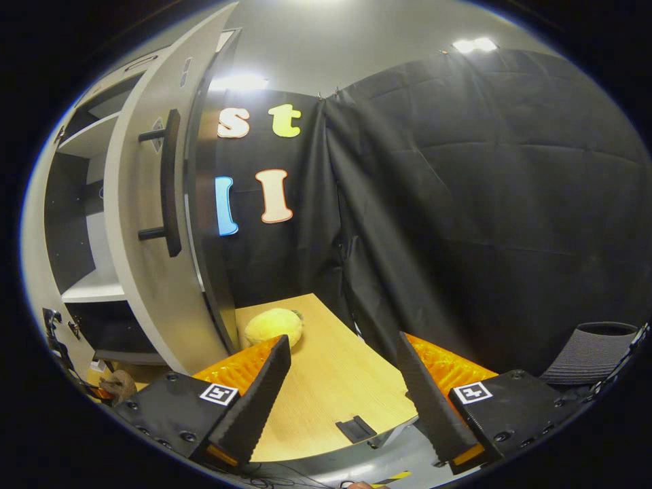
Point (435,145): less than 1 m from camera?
Yep
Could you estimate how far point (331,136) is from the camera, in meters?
1.165 m
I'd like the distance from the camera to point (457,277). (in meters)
0.621 m
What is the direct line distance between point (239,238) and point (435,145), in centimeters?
94.1 cm
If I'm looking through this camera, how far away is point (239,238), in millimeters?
975 mm
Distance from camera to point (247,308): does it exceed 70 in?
Nope
